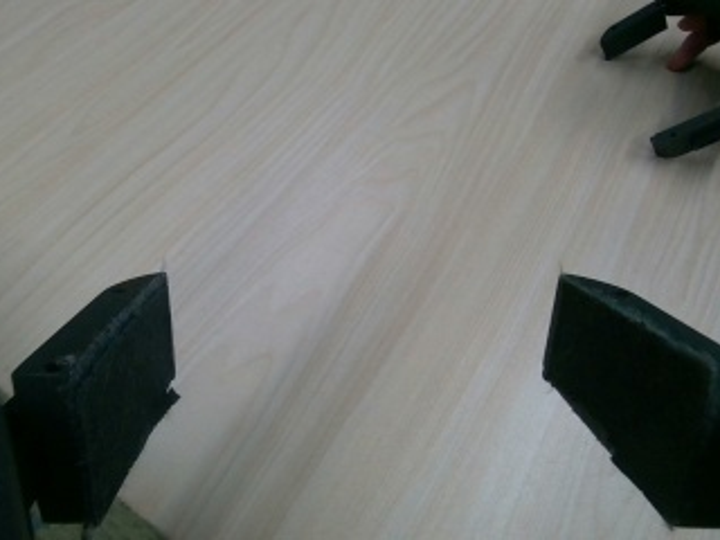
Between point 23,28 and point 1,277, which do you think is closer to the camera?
point 1,277

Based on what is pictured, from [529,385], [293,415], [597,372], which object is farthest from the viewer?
[529,385]

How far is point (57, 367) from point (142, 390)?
0.062ft

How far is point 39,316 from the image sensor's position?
0.23m

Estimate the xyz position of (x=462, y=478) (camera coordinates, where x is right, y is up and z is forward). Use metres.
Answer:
(0.045, -0.094, 0.223)

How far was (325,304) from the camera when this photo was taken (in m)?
0.25

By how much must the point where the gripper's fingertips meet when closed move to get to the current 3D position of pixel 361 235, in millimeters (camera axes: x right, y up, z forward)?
(0, 26, 163)

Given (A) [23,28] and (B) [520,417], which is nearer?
(B) [520,417]

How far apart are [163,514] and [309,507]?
0.06 metres

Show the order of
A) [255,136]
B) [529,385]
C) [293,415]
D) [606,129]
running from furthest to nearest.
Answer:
[606,129] > [255,136] > [529,385] > [293,415]

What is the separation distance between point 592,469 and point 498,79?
10.08 inches

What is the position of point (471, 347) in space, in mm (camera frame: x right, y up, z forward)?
(56, -39, 253)

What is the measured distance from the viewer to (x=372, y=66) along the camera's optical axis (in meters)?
0.34

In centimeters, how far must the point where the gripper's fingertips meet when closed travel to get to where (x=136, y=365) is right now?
5.3

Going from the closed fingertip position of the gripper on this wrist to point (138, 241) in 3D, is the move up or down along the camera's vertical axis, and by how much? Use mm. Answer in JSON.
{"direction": "up", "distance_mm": 22}

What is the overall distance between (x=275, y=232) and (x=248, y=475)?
0.413ft

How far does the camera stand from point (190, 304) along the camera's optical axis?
0.24 m

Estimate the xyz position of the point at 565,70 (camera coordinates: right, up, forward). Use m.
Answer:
(0.148, 0.145, 0.367)

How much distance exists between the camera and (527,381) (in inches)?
9.81

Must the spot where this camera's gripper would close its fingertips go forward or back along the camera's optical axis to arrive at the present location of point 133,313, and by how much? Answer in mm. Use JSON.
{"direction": "back", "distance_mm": 36}

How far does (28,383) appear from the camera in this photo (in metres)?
0.06

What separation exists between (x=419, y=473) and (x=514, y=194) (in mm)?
173

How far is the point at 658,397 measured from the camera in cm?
7.5

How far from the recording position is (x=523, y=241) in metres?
0.29

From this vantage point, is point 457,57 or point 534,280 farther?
point 457,57

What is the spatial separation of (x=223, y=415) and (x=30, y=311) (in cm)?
11.3

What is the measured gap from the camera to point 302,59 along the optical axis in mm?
339
